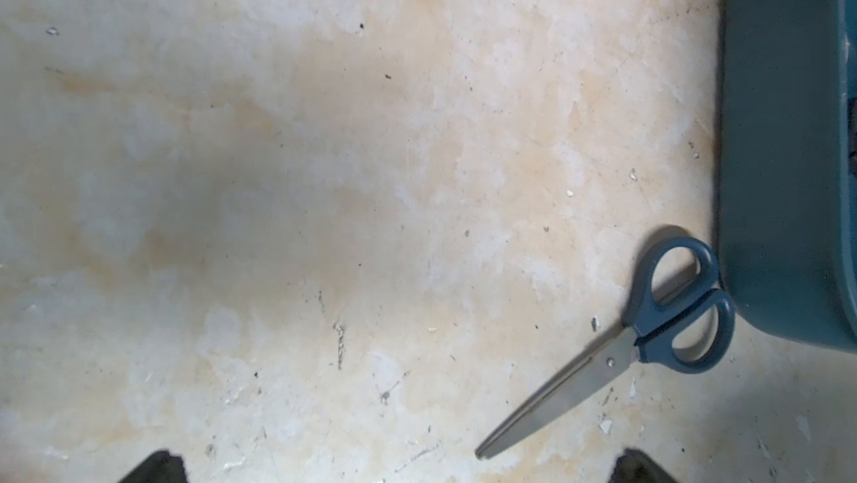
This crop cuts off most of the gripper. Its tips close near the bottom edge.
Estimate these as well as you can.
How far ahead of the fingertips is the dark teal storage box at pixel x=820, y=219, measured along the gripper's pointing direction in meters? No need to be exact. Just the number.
0.12
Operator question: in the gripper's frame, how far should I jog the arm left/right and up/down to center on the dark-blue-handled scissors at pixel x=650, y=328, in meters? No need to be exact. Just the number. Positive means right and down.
(0.12, 0.06)
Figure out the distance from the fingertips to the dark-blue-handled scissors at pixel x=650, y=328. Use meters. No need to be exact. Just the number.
0.18
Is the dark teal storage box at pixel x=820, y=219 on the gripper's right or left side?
right
